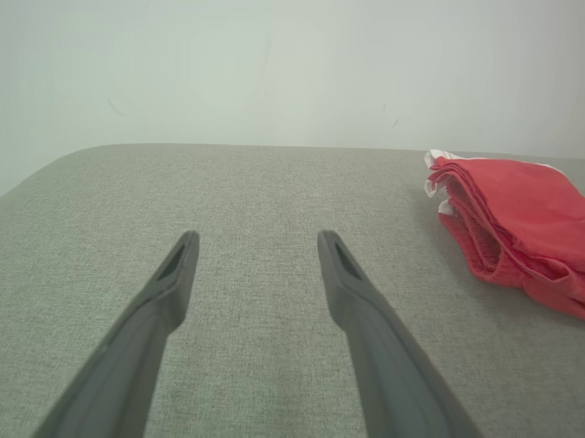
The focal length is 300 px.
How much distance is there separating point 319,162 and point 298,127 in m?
0.26

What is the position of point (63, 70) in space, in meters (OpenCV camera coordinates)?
(-0.462, -0.306, 0.537)

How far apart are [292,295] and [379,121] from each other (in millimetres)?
542

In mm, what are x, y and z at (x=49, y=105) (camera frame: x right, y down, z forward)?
(-521, -249, 565)

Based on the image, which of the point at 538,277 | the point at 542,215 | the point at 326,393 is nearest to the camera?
the point at 326,393

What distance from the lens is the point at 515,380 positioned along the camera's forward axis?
0.19 metres

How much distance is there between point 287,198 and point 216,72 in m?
0.40

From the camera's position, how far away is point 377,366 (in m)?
0.07

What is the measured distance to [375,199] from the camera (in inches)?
12.88

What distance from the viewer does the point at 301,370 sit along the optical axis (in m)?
0.18

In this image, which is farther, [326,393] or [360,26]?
[360,26]

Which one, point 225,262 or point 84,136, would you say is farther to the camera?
point 84,136

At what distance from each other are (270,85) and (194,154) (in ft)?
0.90

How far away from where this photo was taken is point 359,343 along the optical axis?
0.07 metres

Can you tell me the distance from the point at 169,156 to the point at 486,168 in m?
0.38

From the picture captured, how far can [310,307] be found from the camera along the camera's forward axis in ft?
0.69

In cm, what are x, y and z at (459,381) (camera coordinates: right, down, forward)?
(10.1, 9.9, 18.3)

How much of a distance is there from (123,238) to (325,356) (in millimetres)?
199

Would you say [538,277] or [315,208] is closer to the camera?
[538,277]

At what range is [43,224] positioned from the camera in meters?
0.26

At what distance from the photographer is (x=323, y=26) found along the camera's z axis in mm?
558

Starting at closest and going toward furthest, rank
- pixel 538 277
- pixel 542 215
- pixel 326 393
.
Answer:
1. pixel 326 393
2. pixel 538 277
3. pixel 542 215

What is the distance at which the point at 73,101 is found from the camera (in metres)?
0.57
